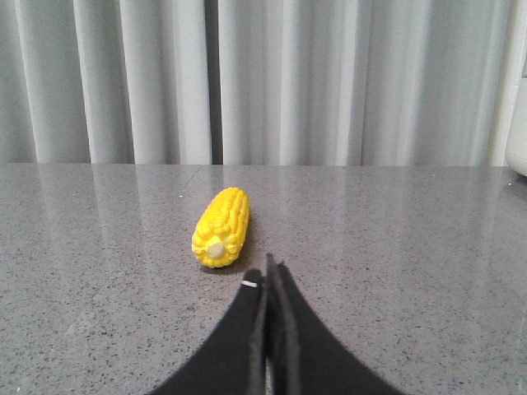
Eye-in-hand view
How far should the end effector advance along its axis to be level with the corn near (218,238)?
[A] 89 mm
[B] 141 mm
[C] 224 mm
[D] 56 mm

C

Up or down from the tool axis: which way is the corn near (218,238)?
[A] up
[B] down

B

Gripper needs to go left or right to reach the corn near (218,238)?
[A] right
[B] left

B

